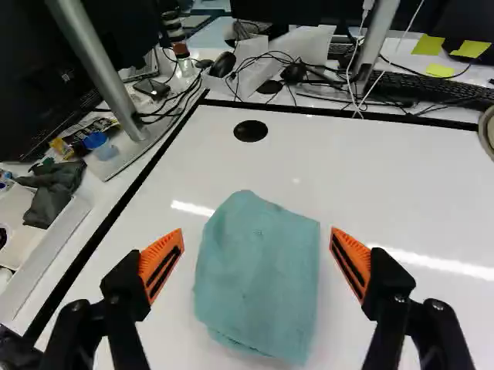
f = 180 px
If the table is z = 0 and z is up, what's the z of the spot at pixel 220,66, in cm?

5.9 cm

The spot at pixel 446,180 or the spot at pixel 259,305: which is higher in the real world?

The spot at pixel 259,305

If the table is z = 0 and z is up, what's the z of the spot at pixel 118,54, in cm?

12.4 cm

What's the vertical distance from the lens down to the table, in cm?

29.2 cm

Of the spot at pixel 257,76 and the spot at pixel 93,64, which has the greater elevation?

The spot at pixel 93,64

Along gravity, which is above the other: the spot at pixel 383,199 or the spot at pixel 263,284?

The spot at pixel 263,284

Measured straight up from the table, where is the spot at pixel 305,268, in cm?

1.6 cm

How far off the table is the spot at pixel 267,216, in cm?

3.2 cm

